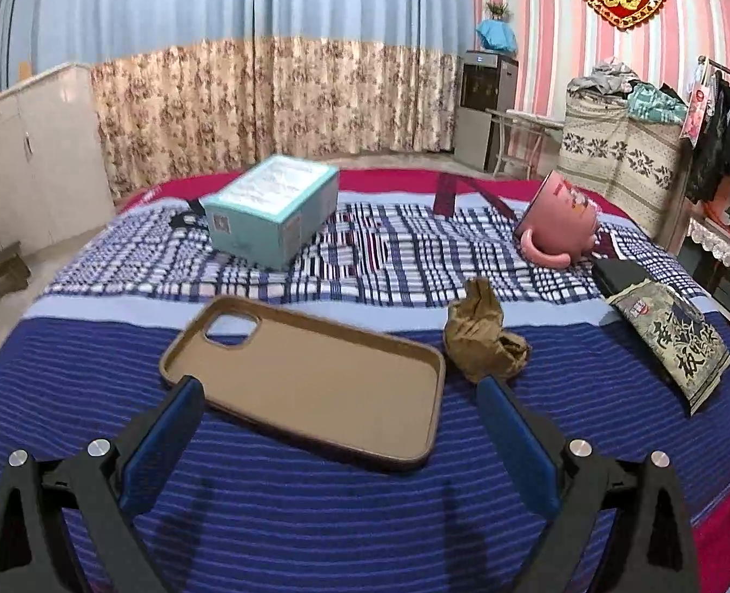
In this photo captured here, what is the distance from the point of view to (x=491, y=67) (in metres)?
2.055

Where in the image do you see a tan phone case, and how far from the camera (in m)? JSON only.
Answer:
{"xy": [317, 368], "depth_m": 0.177}

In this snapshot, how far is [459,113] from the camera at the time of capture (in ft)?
8.187

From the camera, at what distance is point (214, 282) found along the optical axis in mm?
220

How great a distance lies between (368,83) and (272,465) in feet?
8.692

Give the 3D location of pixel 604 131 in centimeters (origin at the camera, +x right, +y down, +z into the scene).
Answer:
(142.1, -93.1, 139.3)

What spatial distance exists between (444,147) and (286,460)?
308.6 centimetres

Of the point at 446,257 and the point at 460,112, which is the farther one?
the point at 460,112

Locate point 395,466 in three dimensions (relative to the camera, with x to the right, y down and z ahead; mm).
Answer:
(14, 75, 135)

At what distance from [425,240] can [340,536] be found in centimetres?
22.7

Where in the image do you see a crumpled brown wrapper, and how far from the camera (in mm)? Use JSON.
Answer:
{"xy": [485, 341], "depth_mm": 159}

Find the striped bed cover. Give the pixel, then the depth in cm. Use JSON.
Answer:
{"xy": [285, 509], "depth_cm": 11.6}

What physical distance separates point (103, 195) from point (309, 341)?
1833 millimetres

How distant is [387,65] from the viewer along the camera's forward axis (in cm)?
213.2

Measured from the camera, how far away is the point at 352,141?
242.0 centimetres

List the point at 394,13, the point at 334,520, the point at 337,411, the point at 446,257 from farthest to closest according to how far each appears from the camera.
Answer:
1. the point at 394,13
2. the point at 446,257
3. the point at 337,411
4. the point at 334,520

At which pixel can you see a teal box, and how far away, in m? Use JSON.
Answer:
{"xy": [274, 206], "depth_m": 0.232}

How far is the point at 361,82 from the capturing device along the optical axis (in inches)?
84.39

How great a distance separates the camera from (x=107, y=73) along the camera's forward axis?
118.6cm

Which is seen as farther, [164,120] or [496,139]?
[496,139]

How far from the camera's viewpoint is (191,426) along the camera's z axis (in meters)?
0.094
